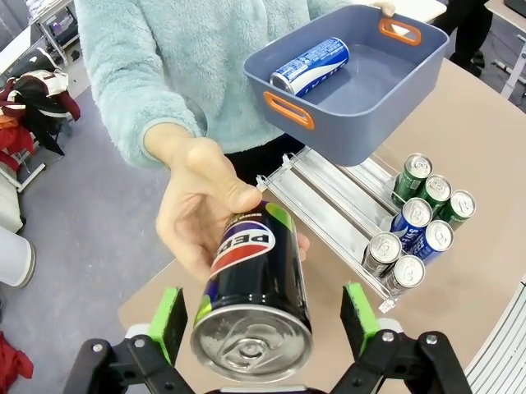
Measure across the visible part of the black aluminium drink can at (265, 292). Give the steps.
Real span ≈ 4.6 cm
Endpoints: (201, 302), (304, 286)
Apparent span = sqrt((304 - 201)^2 + (302 - 286)^2) = 104 px
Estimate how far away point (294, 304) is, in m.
0.11
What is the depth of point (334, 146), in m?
0.35
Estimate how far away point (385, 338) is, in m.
0.09
